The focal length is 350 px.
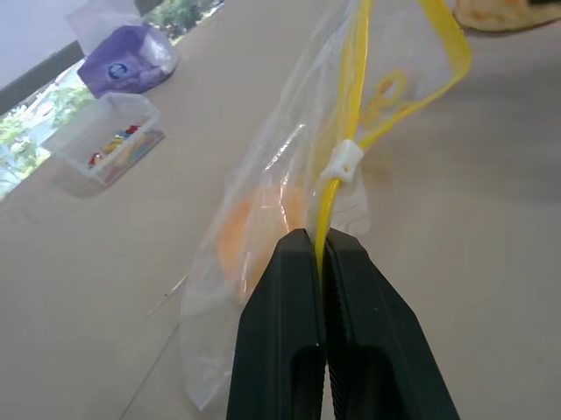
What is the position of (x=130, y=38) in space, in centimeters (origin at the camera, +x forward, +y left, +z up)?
(46.3, 20.6, 23.8)

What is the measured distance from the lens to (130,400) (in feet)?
0.59

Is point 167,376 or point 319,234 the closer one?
point 319,234

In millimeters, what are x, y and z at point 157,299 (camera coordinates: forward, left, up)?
(217, 79, -54)

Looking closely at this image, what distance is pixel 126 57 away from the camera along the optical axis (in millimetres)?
469

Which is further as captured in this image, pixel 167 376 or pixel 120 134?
pixel 120 134

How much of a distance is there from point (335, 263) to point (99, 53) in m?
0.52

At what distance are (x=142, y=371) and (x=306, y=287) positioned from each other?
0.531 ft

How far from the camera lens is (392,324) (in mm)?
64

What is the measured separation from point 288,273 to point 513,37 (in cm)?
29.5

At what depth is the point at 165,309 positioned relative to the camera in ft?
0.69

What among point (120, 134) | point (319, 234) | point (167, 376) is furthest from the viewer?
point (120, 134)

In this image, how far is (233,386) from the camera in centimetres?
5.7

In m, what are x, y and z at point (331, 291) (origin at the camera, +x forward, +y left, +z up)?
(0.073, -0.010, -0.016)

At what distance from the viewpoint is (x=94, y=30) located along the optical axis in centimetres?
46.8

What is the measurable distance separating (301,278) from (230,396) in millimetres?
25

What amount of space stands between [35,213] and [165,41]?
296 millimetres

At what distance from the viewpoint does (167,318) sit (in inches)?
8.03

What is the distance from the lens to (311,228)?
0.282 ft

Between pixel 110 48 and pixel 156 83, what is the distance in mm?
70

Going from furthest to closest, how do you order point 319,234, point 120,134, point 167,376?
point 120,134 > point 167,376 > point 319,234

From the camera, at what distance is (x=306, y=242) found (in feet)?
0.27
